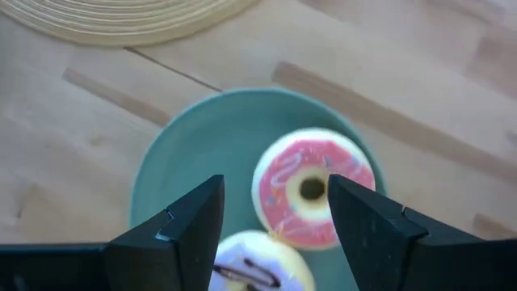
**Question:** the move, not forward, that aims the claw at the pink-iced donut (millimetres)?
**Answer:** 29 right; 40 down

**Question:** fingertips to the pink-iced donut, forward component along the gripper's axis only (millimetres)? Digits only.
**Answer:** 68

